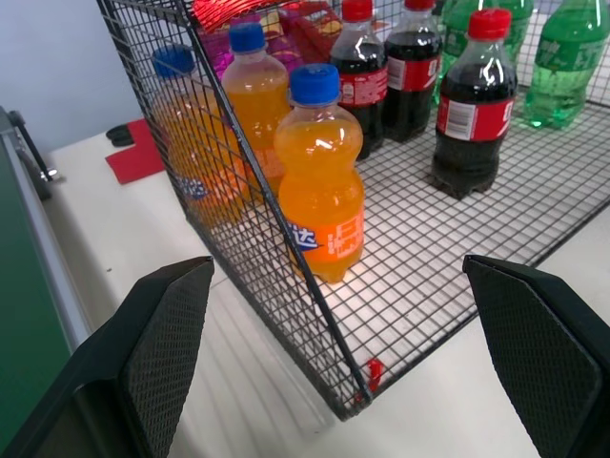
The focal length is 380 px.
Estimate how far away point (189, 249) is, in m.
0.350
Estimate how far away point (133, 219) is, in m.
0.394
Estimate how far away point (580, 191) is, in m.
0.352
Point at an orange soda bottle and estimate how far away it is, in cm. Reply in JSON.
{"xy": [318, 137], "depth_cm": 22.8}
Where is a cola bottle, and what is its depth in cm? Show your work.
Pixel: (479, 83)
Edge pixels: (441, 95), (511, 110)
Apparent size = sqrt((511 - 441)^2 + (110 - 95)^2) = 72 px
True size ≈ 5.7 cm
Depth = focal length * true size / apparent size = 380 * 5.7 / 72 = 30.1 cm
